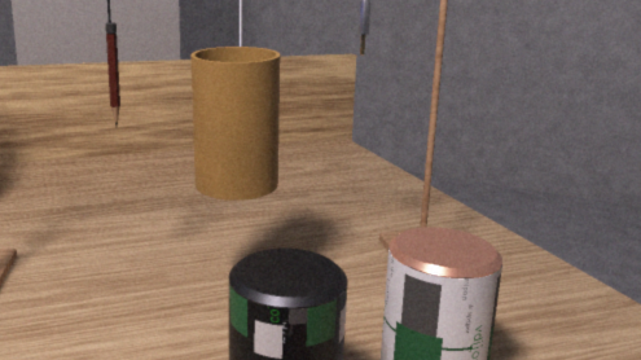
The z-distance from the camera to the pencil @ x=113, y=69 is 49.5 cm.
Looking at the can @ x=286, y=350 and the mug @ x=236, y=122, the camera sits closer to the can.
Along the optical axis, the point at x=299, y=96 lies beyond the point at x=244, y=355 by 70.1 cm.
